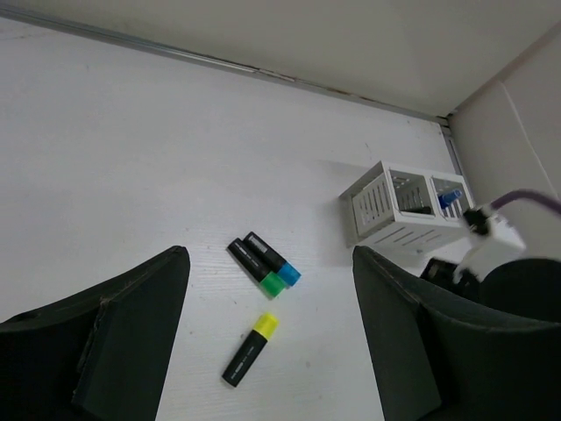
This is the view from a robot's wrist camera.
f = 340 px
- Q: lateral offset of the blue-capped marker @ (258,246) from the end effector's fingertips.
A. left by 32 mm
B. right by 32 mm
- A
- the green cap @ (272,282) less than 200 mm from the end effector fingertips
A. No
B. Yes
- A
- Is the highlighter @ (258,338) right of the gripper or left of it?
A. right
B. left
- B
- How far back from the lens is the highlighter @ (258,338)?
A. 223 mm
B. 106 mm
C. 471 mm
- C
- how far in front of the tool tip is the blue-capped marker @ (258,246), along the approach
A. 154 mm
B. 215 mm
- B
